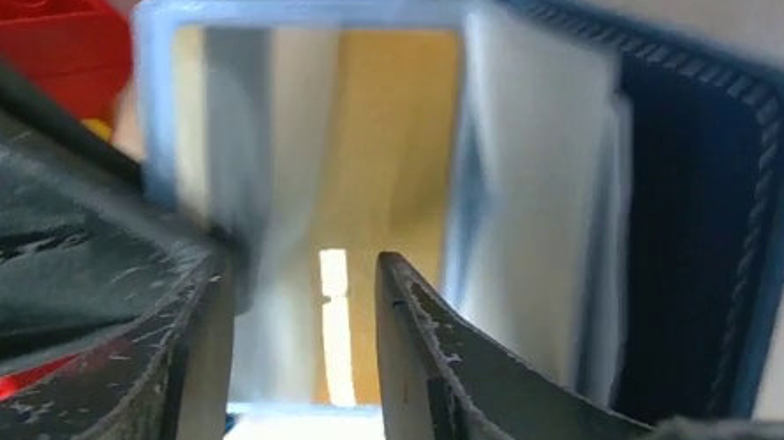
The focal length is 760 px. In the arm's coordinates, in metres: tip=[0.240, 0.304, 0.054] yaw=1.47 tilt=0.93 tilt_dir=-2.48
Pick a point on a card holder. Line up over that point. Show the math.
Card holder: at (721, 108)
Going straight down, the gripper lands at: (328, 256)
Gap right in the picture ≈ 0.062 m
Gap up in the picture ≈ 0.035 m
Picture right, in the arm's axes = (cos(yaw), sin(yaw)) = (cos(1.47), sin(1.47)) = (0.101, 0.995)
Picture up, in the arm's axes = (-sin(yaw), cos(yaw)) = (-0.995, 0.101)
Move = gap right × picture right + gap up × picture up = 0.062 × (0.101, 0.995) + 0.035 × (-0.995, 0.101) = (-0.029, 0.065) m
Goal = tip + move = (0.240, 0.304) + (-0.029, 0.065) = (0.211, 0.369) m
Distance to move = √((-0.029)² + 0.065²) = 0.071 m
Lined up to begin with (within 0.02 m)? 0.071 ≥ 0.02, so no
